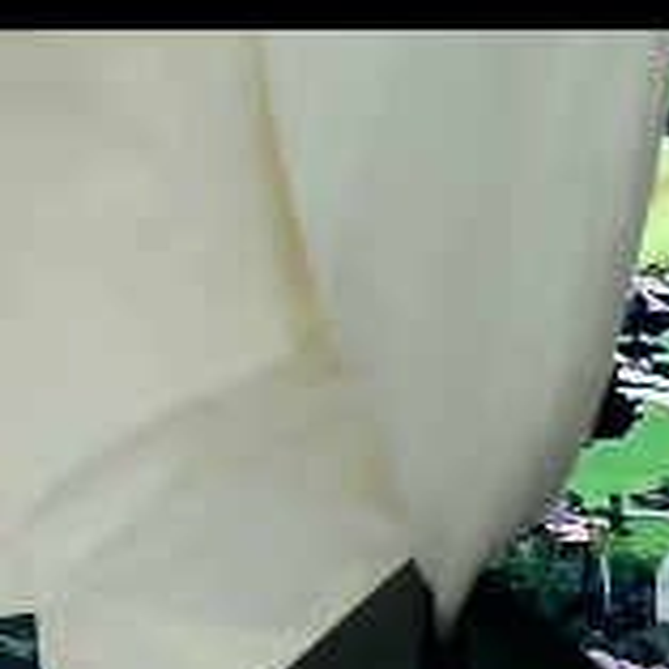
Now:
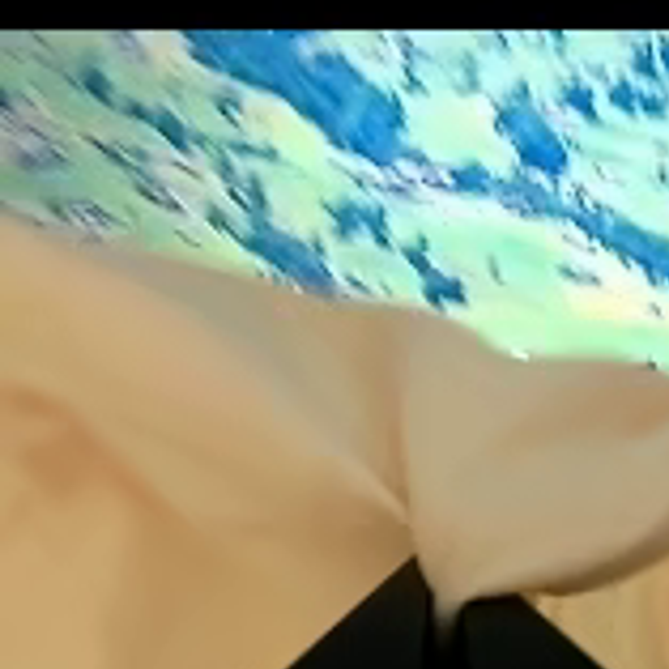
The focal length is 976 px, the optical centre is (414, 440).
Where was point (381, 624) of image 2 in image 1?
on the gripper
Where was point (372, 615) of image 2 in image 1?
on the gripper
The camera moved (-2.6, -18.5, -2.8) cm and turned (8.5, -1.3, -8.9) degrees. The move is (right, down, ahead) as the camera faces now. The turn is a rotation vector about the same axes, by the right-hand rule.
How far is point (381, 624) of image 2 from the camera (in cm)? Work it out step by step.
Match in image 1: it moves with the camera, so can't triangulate
Estimated depth ≈ 13.6 cm
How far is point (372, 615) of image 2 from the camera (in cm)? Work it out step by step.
Match in image 1: it moves with the camera, so can't triangulate
Estimated depth ≈ 13.9 cm
